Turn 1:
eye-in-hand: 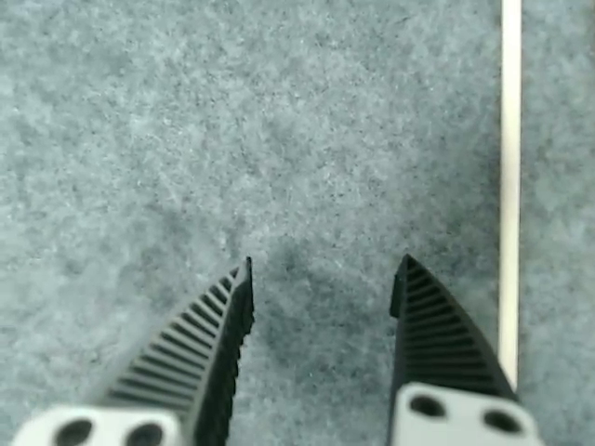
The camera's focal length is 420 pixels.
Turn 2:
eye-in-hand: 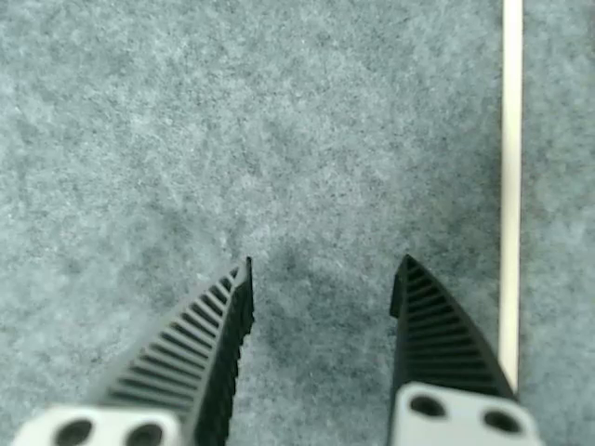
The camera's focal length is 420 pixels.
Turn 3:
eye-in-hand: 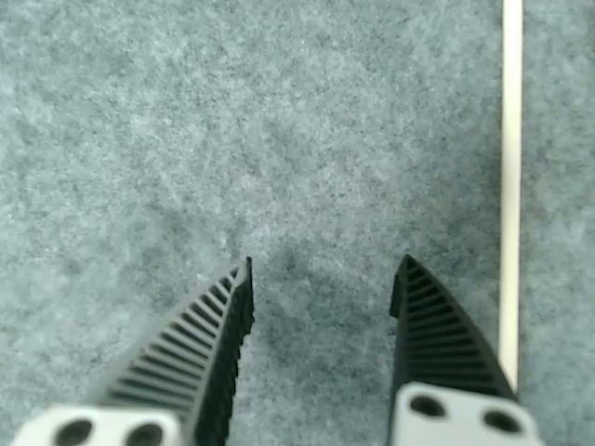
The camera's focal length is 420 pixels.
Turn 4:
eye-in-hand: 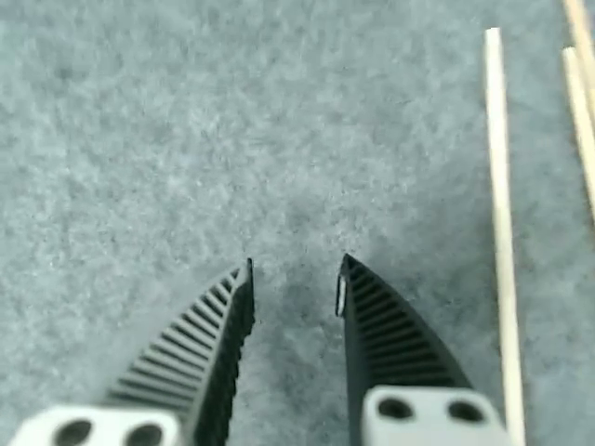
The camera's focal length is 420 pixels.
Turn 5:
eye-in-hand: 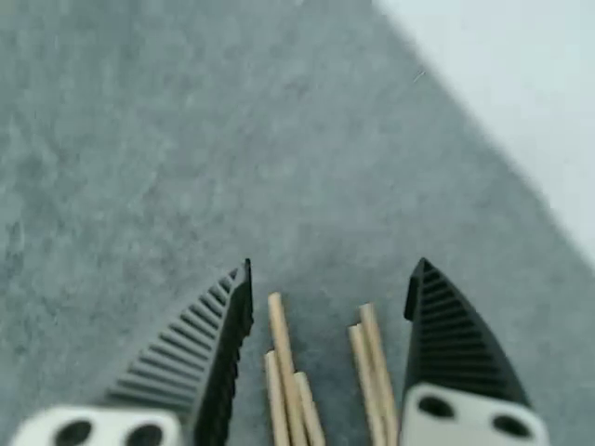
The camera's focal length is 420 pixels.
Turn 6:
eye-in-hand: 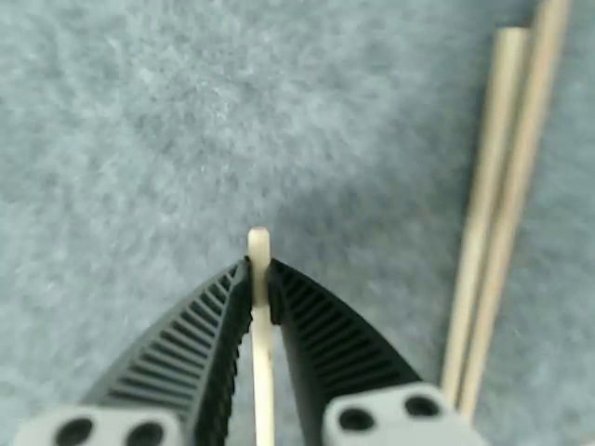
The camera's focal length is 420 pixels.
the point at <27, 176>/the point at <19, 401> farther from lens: The point at <19, 401>.
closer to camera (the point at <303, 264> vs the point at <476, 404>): The point at <303, 264>.
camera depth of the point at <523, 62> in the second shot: 0.14 meters.
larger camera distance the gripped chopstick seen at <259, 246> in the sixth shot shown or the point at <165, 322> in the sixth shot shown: The gripped chopstick seen at <259, 246> in the sixth shot shown.
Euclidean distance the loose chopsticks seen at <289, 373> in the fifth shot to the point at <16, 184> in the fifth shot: 0.15 meters.
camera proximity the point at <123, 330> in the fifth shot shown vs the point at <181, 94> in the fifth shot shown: The point at <123, 330> in the fifth shot shown.
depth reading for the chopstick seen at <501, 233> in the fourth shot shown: 0.16 meters.
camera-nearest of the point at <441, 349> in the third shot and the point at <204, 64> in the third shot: The point at <441, 349> in the third shot.
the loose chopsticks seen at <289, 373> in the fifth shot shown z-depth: 0.21 meters.
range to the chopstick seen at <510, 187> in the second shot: 0.14 meters.
